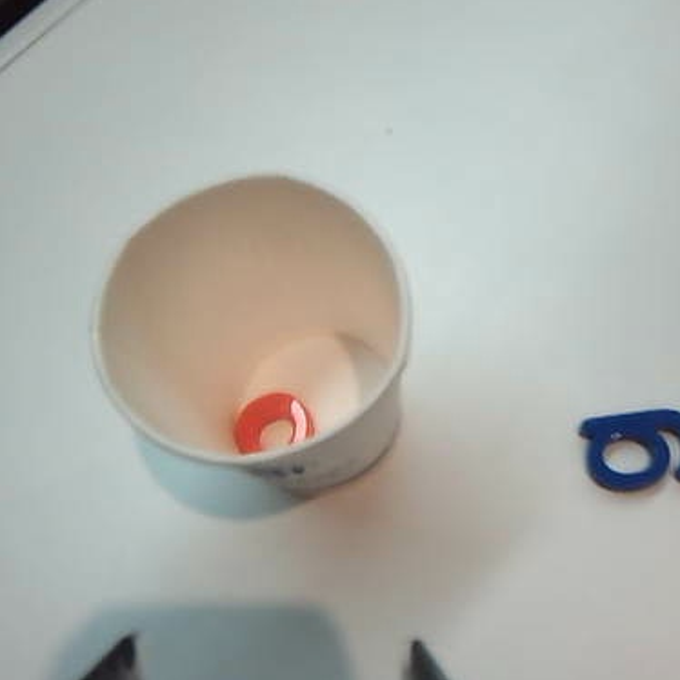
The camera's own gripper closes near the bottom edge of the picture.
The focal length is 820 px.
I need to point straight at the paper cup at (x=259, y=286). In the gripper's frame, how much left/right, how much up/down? left 1.8 centimeters, down 2.1 centimeters
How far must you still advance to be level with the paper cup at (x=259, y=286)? around 14.9 centimeters
